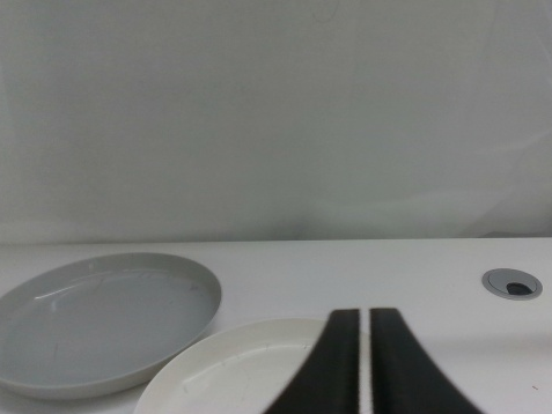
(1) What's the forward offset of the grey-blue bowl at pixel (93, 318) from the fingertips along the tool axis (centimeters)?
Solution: I'd say 28.3 centimeters.
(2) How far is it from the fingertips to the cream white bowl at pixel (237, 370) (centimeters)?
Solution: Roughly 29.4 centimeters.
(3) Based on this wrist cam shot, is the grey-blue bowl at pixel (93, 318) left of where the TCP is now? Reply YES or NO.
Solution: YES
